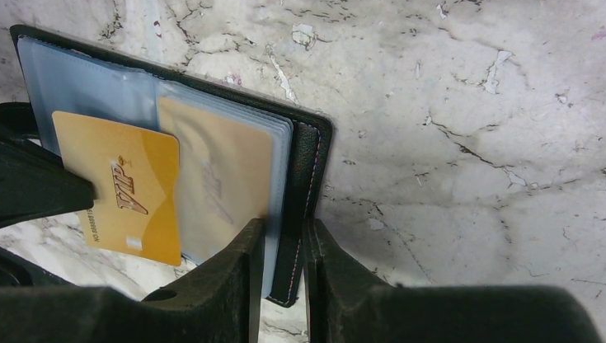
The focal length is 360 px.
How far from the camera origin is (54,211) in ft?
0.537

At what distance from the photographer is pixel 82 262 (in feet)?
0.831

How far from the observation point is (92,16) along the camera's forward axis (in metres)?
0.149

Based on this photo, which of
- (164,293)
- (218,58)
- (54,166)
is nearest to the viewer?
(164,293)

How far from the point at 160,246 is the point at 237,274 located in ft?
0.377

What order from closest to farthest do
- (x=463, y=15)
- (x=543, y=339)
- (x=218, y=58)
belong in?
(x=543, y=339), (x=463, y=15), (x=218, y=58)

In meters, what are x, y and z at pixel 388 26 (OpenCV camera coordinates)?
(0.025, -0.043, 0.106)

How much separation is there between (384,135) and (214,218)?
3.39 inches

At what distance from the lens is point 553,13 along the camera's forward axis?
3.54 inches

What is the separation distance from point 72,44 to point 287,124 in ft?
0.357

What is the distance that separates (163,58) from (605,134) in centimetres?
15.0

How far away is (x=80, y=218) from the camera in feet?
0.609

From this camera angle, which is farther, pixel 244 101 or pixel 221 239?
pixel 221 239

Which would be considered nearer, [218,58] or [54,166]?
[218,58]

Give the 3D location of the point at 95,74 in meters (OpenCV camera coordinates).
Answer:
(-0.088, -0.041, 0.150)

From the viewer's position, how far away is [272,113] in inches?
5.21

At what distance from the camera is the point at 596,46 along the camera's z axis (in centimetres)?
8.9

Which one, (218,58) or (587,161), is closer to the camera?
(587,161)

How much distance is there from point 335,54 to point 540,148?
0.068 m

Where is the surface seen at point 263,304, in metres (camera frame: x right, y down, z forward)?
(-0.022, 0.072, 0.191)

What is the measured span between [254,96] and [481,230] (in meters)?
0.094

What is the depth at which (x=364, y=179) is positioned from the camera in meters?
0.132

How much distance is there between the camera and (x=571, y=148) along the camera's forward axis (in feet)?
0.332
